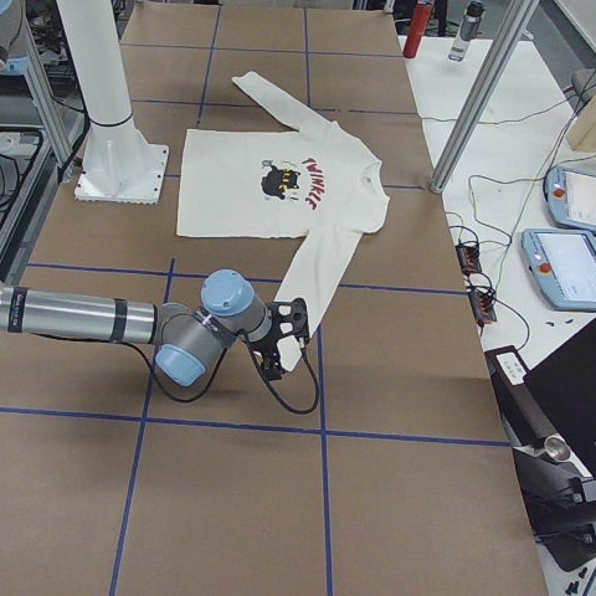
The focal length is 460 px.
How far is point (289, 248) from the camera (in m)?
1.309
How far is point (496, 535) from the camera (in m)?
0.891
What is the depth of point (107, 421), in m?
1.020
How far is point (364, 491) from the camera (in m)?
0.935
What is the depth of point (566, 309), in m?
1.305
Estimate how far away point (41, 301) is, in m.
0.753
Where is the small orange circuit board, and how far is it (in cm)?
(467, 253), 138.1 cm
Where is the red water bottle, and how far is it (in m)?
(420, 20), 1.969 m
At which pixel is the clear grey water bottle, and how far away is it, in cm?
(469, 24), 197.5 cm
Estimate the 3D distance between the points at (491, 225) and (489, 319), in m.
0.391
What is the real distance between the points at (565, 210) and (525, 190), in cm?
14.2
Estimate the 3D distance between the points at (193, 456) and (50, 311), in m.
0.445
